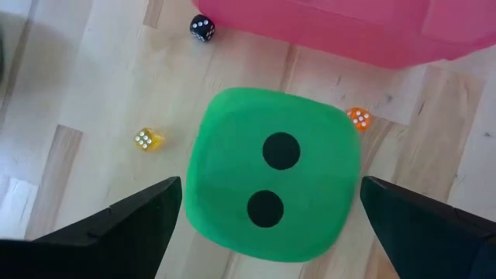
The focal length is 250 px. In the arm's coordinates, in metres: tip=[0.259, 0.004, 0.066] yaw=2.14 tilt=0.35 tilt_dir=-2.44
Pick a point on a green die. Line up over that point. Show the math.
Green die: at (271, 186)
Spot straight below the gripper: (273, 185)
Offset right in the picture ≈ -0.001 m
Offset up in the picture ≈ -0.001 m
Picture right, in the arm's axes = (cos(yaw), sin(yaw)) = (cos(2.14), sin(2.14)) = (-0.539, 0.842)
Picture up, in the arm's axes = (-sin(yaw), cos(yaw)) = (-0.842, -0.539)
Move = offset right × picture right + offset up × picture up = -0.001 × (-0.539, 0.842) + (-0.001) × (-0.842, -0.539) = (0.001, 0.000) m
Goal = tip + move = (0.259, 0.004) + (0.001, 0.000) = (0.260, 0.004) m
Length of the move = √(0.001² + 0.000²) = 0.001 m
Lined up to begin with (within 0.02 m)? 0.001 < 0.02, so yes
